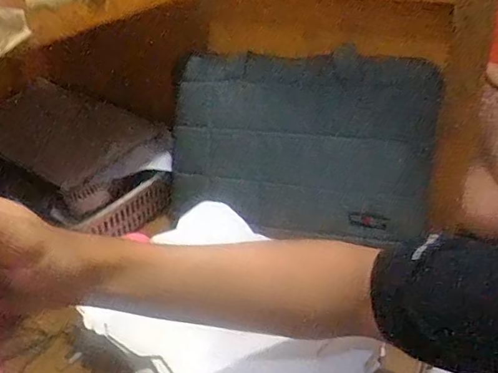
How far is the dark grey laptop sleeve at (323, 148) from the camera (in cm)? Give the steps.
Edge pixels: (173, 148), (433, 148)
Physical size ≈ 35.2 cm
Size in the image = 433 − 173 = 260 px
Focal length ≈ 480 px
Distance = focal length × physical size ÷ size in the image = 480 × 35.2 ÷ 260 = 65.0 cm
